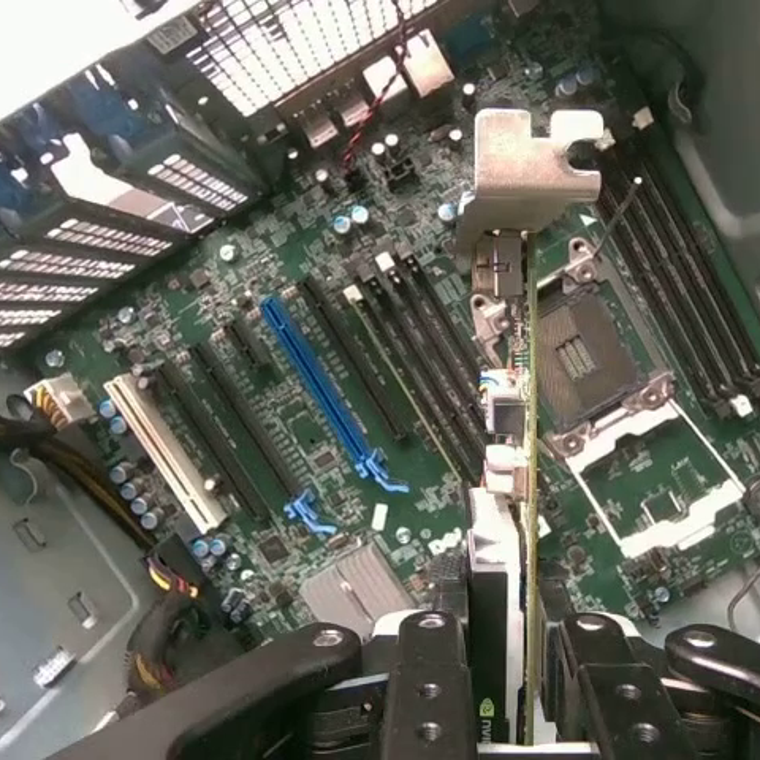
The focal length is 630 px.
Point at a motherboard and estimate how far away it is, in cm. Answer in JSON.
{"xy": [290, 380], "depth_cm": 30.9}
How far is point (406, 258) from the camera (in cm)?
28.8
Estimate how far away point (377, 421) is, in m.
0.312
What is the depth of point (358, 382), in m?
0.308
